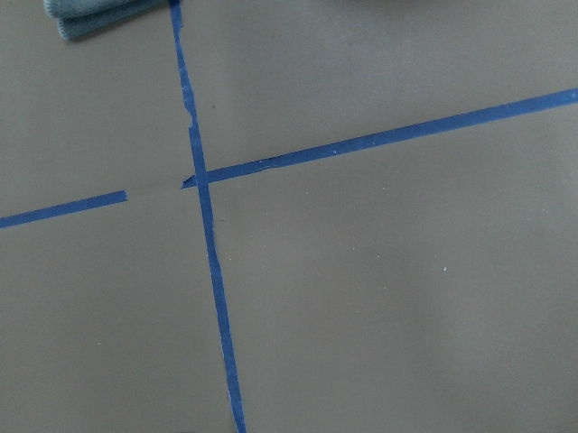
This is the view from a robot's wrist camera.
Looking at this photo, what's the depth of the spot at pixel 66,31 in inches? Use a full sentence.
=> From the lens, the spot at pixel 66,31 is about 14.8 inches away.
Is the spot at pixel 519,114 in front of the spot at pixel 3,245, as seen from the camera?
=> Yes
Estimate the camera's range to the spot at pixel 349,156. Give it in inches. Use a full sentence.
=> By my estimate, the spot at pixel 349,156 is 12.7 inches from the camera.
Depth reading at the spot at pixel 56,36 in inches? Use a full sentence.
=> The range from the camera to the spot at pixel 56,36 is 15.3 inches.
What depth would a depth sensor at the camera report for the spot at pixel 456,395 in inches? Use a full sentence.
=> The distance between the lens and the spot at pixel 456,395 is 11.9 inches.
